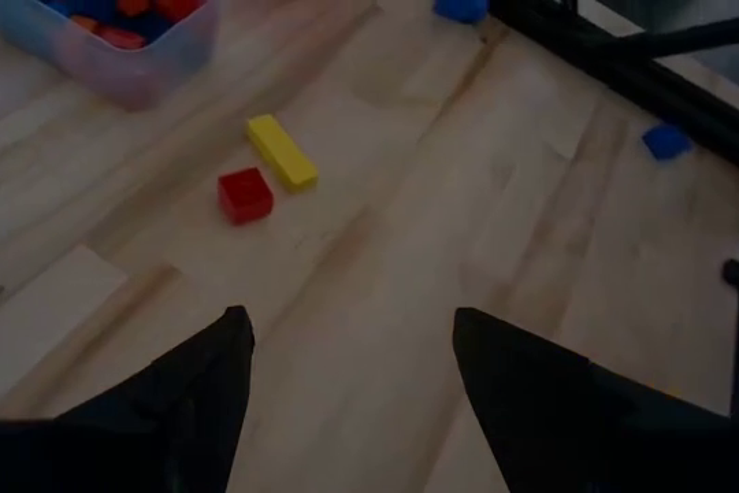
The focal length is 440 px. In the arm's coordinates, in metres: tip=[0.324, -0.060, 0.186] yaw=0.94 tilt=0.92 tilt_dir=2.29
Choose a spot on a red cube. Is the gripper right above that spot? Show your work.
Red cube: at (242, 189)
Spot straight below the gripper: (247, 437)
Offset right in the picture ≈ -0.021 m
Offset up in the picture ≈ 0.163 m
Picture right, in the arm's axes = (cos(yaw), sin(yaw)) = (cos(0.94), sin(0.94)) = (0.590, 0.808)
Picture up, in the arm's axes = (-sin(yaw), cos(yaw)) = (-0.808, 0.590)
Move = offset right × picture right + offset up × picture up = -0.021 × (0.590, 0.808) + 0.163 × (-0.808, 0.590) = (-0.144, 0.079) m
Goal = tip + move = (0.324, -0.060) + (-0.144, 0.079) = (0.180, 0.019) m
Length of the move = √((-0.144)² + 0.079²) = 0.164 m
Lined up (within 0.02 m)? 0.164 ≥ 0.02, so no
